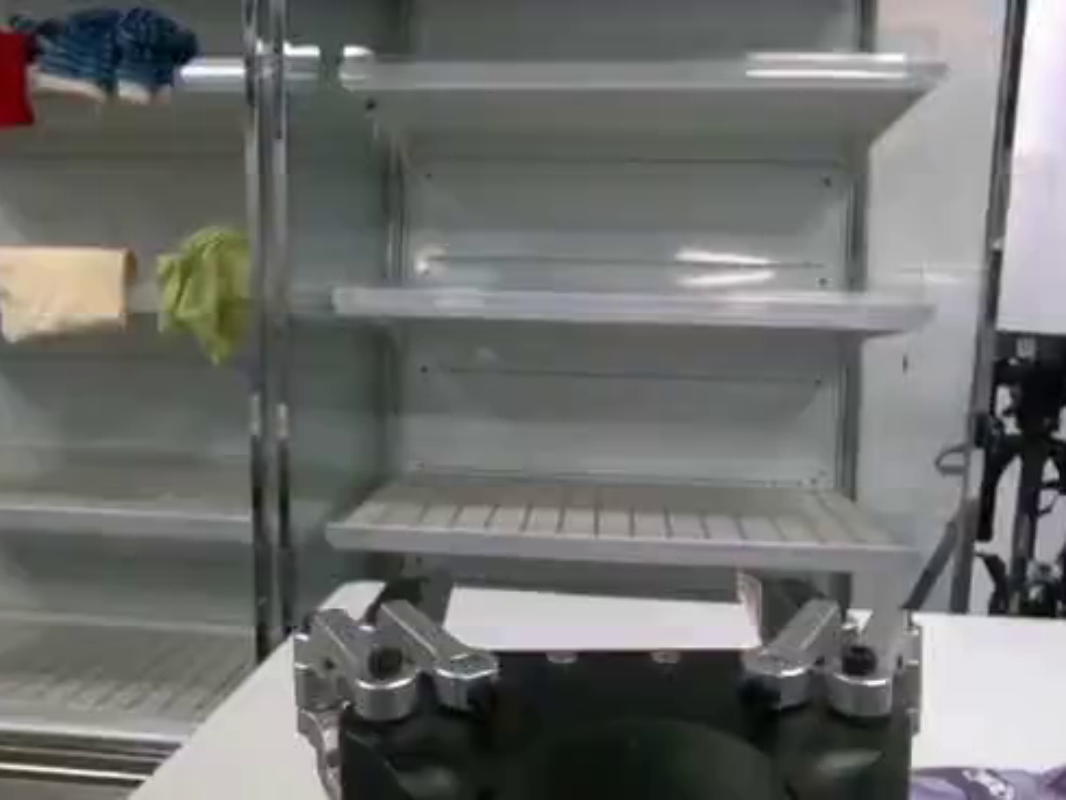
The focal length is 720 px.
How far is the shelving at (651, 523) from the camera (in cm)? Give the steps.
True size ≈ 87.4 cm
Endpoints: (356, 510), (891, 535)
Size in the image = √((891 - 356)² + (535 - 510)²) = 536 px
Depth = focal length × true size / size in the image = 720 × 87.4 / 536 = 117.4 cm
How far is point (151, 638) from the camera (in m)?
1.496
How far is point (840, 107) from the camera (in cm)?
111.4
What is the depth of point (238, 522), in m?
1.104
